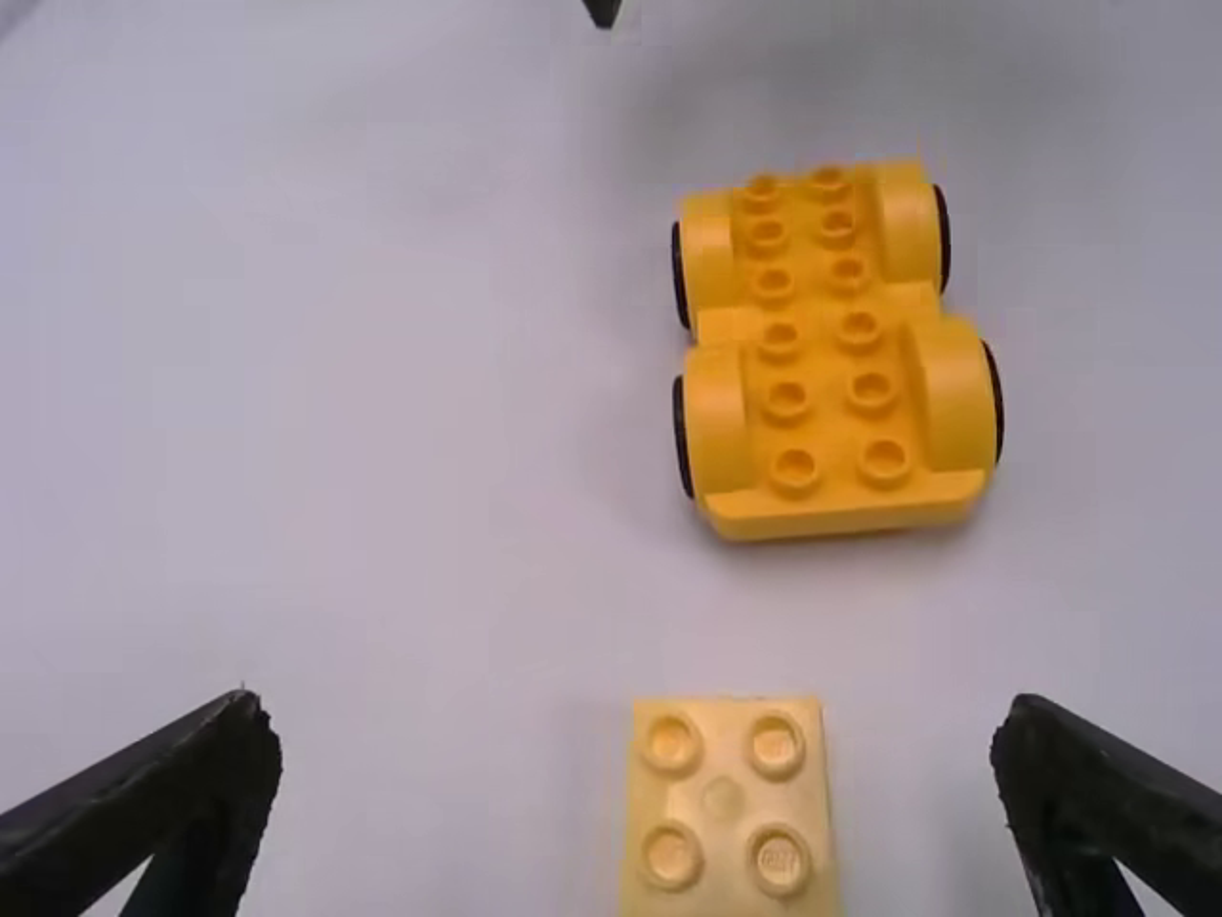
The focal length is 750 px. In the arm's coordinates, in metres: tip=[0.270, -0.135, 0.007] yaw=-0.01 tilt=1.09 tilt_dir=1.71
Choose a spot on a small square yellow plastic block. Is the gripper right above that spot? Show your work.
Small square yellow plastic block: at (728, 774)
Going straight down, the gripper lands at: (676, 780)
Error right in the picture ≈ 0.008 m
Error up in the picture ≈ 0.000 m
Picture right, in the arm's axes = (cos(yaw), sin(yaw)) = (cos(-0.01), sin(-0.01)) = (1.000, -0.010)
Picture up, in the arm's axes = (-sin(yaw), cos(yaw)) = (0.010, 1.000)
Move = error right * picture right + error up * picture up = 0.008 * (1.000, -0.010) + 0.000 * (0.010, 1.000) = (0.008, 0.000) m
Target = tip + move = (0.270, -0.135) + (0.008, 0.000) = (0.278, -0.135) m
Distance to move = sqrt(0.008^2 + 0.000^2) = 0.008 m
Lined up (within 0.02 m)? 0.008 < 0.02, so yes
